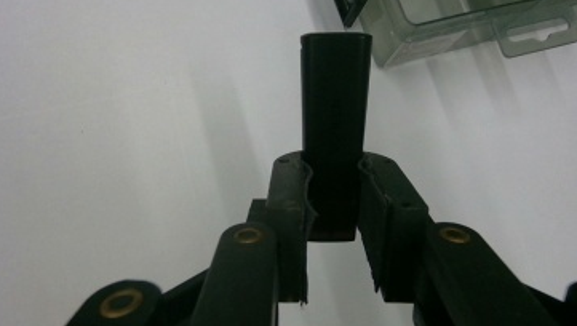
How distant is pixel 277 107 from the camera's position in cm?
16.8

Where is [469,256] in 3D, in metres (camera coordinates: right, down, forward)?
(0.033, 0.017, 0.062)

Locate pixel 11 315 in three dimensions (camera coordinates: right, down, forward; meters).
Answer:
(-0.111, 0.061, 0.144)

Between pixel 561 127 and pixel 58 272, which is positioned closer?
pixel 58 272

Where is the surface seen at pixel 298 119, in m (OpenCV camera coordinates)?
(0.005, -0.021, 0.167)

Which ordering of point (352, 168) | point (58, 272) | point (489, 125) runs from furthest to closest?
point (489, 125) > point (58, 272) > point (352, 168)

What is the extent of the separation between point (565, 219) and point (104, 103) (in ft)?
0.757

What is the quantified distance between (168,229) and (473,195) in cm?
14.5

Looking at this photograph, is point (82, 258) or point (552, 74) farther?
point (552, 74)

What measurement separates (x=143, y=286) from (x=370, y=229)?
49mm

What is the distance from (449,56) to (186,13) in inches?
5.41

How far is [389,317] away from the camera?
0.505 feet

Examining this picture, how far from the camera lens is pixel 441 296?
0.059 m

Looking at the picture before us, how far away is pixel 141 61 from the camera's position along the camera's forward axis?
167 mm

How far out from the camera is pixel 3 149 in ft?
0.510

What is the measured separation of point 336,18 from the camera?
0.179 meters

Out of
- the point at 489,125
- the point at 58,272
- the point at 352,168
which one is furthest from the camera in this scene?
the point at 489,125

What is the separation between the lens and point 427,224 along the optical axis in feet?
0.231

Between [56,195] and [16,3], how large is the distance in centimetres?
9.4

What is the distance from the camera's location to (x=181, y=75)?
0.167 m

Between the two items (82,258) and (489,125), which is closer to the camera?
(82,258)

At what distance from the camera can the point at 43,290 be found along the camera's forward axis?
147 mm

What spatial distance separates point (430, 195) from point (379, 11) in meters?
0.088
